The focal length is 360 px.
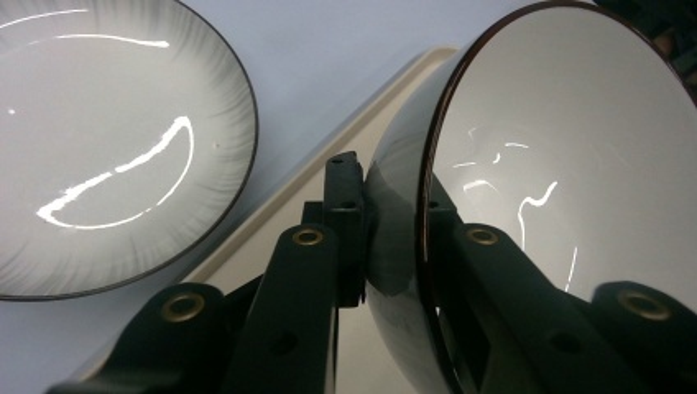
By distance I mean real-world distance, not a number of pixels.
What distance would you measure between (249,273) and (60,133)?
13.3cm

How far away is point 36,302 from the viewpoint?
0.178 m

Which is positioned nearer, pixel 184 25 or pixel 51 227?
pixel 51 227

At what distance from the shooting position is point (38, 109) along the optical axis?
200 mm

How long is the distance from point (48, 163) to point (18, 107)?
36 mm

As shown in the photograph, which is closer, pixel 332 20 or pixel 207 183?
pixel 207 183

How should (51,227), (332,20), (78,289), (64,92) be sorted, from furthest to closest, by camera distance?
1. (332,20)
2. (64,92)
3. (51,227)
4. (78,289)

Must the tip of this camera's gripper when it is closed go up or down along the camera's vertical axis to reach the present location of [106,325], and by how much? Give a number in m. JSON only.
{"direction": "down", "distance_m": 0.072}

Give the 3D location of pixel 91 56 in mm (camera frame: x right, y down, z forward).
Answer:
(-154, -84, 212)

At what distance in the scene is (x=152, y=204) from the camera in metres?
0.201

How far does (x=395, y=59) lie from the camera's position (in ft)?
0.962

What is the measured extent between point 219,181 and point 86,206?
7.1cm

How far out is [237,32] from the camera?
0.256 metres

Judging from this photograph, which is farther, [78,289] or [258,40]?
[258,40]

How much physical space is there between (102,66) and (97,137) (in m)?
0.045

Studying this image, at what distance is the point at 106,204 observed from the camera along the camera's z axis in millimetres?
196

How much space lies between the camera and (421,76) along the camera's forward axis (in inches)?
11.48

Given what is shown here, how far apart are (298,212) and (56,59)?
0.544ft

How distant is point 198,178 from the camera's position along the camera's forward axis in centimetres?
21.1

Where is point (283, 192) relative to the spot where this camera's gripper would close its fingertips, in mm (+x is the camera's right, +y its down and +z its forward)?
(-45, 2, 111)

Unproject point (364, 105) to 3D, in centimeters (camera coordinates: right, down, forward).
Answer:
(1.2, -6.9, 27.1)

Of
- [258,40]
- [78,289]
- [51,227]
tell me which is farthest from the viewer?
[258,40]

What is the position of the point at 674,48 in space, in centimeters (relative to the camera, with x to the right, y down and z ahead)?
(25.2, -11.5, 27.4)

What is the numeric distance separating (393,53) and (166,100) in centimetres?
17.8

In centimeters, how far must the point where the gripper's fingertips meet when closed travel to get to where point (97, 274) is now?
14.6

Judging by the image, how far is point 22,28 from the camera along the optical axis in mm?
197
